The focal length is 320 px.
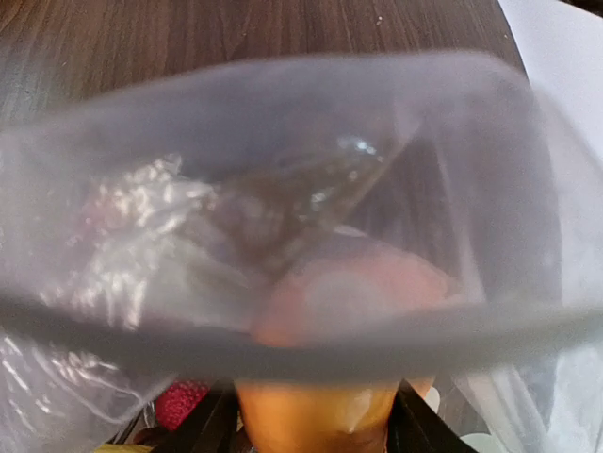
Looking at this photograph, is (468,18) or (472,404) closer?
(472,404)

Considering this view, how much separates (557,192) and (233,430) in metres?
0.472

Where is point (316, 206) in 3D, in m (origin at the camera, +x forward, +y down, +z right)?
(0.207, -0.012, 0.006)

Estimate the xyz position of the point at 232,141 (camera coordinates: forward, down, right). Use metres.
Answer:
(0.193, -0.052, -0.046)

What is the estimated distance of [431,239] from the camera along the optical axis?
244 mm

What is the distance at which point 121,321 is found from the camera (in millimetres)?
150

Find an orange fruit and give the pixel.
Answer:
(320,411)

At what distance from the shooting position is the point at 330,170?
0.704ft

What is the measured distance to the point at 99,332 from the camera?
146 mm

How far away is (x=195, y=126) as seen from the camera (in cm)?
18.6

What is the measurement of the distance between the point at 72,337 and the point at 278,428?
0.147 m

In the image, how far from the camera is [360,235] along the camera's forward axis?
0.719 feet

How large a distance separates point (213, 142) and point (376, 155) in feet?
0.387

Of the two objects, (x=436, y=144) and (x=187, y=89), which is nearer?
(x=187, y=89)

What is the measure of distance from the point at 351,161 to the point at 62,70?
0.213 metres

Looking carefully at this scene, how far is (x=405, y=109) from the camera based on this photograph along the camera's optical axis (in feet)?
0.823

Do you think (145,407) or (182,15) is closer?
(145,407)

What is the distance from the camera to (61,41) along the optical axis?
0.150m
